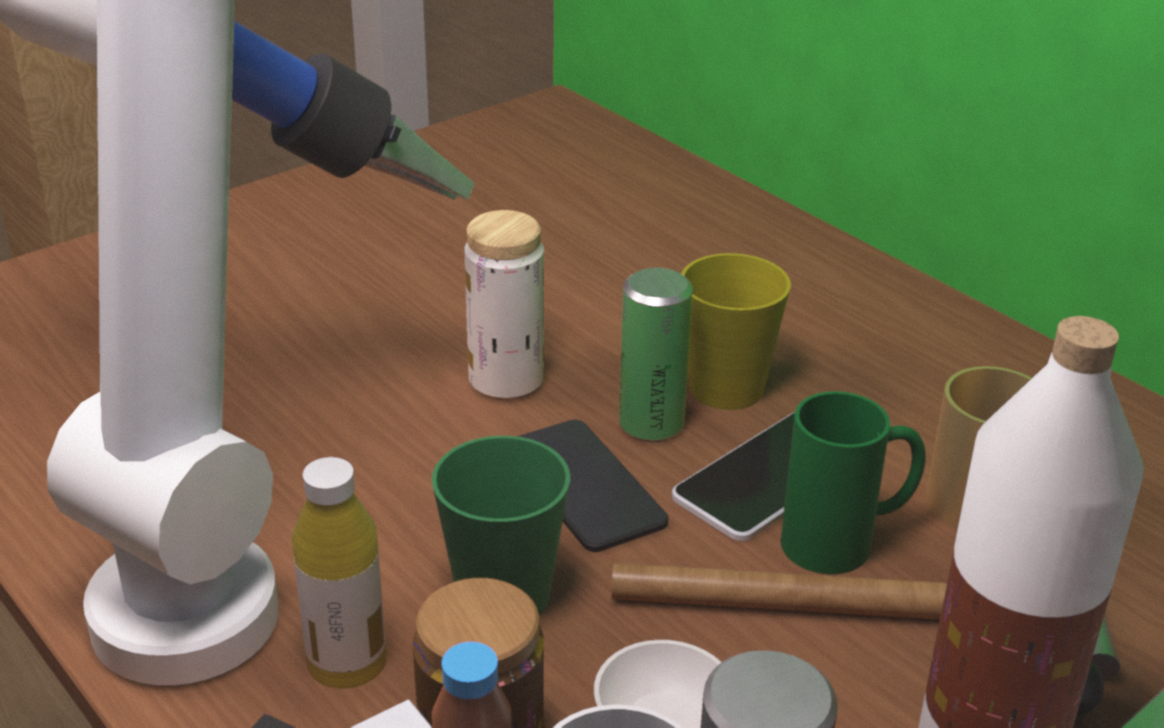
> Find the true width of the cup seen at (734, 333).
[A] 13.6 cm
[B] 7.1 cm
B
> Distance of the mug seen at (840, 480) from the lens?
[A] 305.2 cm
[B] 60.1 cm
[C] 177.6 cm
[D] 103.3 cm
D
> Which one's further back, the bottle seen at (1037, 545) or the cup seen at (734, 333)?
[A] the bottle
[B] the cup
B
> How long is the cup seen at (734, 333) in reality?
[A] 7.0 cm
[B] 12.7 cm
B
